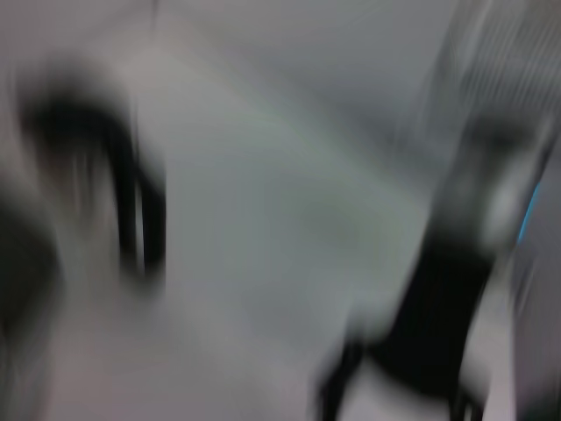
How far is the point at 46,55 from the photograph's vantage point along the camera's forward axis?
587mm

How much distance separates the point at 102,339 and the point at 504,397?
0.39 m

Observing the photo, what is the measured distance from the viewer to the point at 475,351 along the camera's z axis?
561mm

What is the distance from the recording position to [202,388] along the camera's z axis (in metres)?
0.42

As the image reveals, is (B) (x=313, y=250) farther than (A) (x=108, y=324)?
Yes

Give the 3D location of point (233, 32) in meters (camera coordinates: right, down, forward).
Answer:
(-0.058, -0.259, 0.763)

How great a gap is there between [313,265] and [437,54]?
13.83 inches

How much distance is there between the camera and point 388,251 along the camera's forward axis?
24.02 inches

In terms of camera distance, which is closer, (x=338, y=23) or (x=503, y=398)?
(x=503, y=398)

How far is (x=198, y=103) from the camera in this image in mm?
653

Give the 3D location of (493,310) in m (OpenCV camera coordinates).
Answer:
(0.249, 0.110, 0.612)

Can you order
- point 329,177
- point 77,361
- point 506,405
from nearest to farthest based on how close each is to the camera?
point 77,361 → point 506,405 → point 329,177

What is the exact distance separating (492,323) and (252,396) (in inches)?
12.19

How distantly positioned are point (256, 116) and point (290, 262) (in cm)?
22.7

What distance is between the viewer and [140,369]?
0.41m

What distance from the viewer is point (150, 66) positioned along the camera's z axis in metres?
0.66

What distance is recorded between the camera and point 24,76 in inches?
22.17

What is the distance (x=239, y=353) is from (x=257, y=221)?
0.15 meters

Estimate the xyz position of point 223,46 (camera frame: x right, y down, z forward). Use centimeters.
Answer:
(-7.2, -23.8, 75.8)

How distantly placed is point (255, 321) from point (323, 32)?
433 millimetres

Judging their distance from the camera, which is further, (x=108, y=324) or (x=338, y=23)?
(x=338, y=23)

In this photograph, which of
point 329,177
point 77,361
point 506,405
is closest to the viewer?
point 77,361

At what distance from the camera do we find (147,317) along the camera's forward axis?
1.457 feet
